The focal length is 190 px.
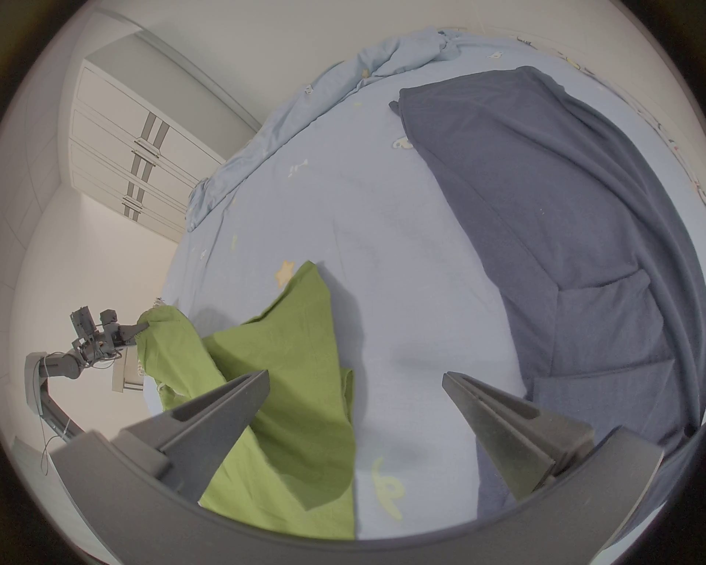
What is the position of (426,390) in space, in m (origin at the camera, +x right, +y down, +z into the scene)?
(0.048, 0.069, 0.108)

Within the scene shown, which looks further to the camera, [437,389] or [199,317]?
[199,317]

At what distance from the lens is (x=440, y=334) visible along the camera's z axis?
118 millimetres

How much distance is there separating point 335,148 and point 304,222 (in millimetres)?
161

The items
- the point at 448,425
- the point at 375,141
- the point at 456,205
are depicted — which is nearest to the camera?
the point at 448,425

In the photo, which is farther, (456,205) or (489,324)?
(456,205)

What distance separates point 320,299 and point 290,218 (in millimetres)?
163

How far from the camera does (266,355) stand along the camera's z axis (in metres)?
0.163

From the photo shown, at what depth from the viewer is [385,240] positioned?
6.61 inches

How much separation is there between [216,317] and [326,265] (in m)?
0.246

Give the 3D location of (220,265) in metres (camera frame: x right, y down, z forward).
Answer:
(-0.285, -0.037, 0.359)

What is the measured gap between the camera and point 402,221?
0.166 metres

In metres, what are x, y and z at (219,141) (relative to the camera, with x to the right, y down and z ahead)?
(-0.882, -0.939, 0.920)

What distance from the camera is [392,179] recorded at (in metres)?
0.191

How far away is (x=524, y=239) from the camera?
10.1cm

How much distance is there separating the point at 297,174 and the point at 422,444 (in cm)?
40.4

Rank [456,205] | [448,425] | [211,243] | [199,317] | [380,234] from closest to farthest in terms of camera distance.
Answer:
1. [448,425]
2. [456,205]
3. [380,234]
4. [199,317]
5. [211,243]

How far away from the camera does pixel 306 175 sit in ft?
0.969

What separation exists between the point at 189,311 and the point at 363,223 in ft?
1.606

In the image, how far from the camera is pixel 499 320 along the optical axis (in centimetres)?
10.1

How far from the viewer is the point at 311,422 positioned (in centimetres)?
12.8

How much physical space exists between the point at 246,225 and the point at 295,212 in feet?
0.518

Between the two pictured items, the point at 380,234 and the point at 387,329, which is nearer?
the point at 387,329
